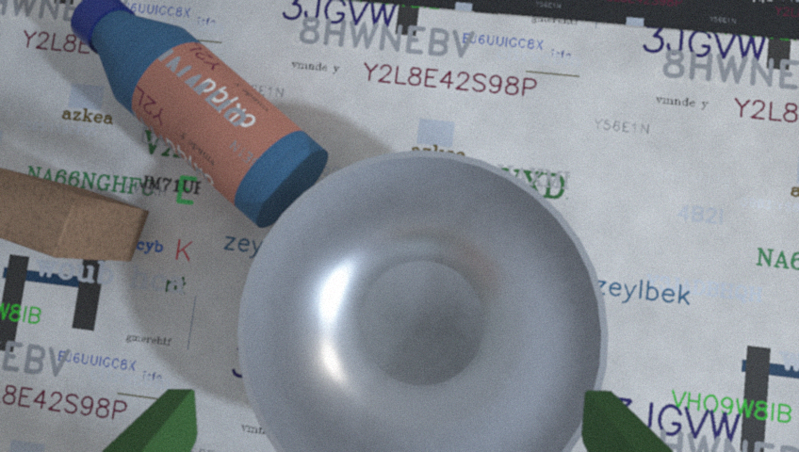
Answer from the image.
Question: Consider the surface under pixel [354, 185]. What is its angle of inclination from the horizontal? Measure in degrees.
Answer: 69

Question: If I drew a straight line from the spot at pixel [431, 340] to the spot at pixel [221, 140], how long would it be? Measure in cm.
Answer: 14.5

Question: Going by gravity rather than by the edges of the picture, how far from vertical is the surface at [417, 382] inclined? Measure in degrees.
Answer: 88

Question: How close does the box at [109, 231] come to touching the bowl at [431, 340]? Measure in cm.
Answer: 8.2

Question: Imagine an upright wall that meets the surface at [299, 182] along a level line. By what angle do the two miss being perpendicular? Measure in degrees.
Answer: 90

